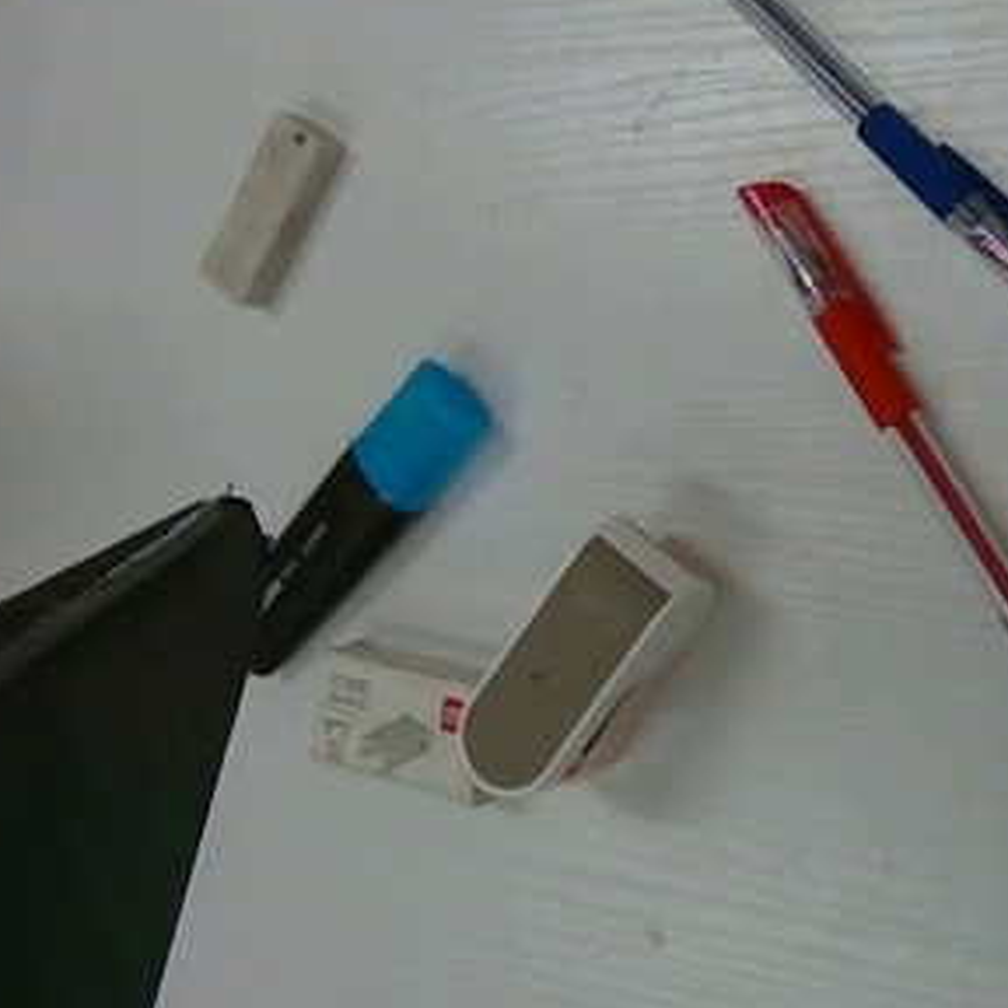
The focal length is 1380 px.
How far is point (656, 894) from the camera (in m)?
0.326
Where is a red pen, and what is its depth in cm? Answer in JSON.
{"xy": [785, 218], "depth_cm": 31.4}
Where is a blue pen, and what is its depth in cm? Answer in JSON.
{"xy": [939, 176], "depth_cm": 29.6}
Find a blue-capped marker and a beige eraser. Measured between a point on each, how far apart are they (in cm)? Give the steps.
Blue-capped marker: pixel (435, 421), depth ≈ 34.9 cm
Beige eraser: pixel (295, 166), depth ≈ 38.4 cm
Difference across the image ≈ 8.2 cm
Depth difference = 38.4 − 34.9 = 3.5 cm
Total distance = √(difference across the image² + depth difference²) = √(8.2² + 3.5²) = 8.9 cm
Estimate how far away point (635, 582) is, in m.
0.301
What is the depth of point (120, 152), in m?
0.435
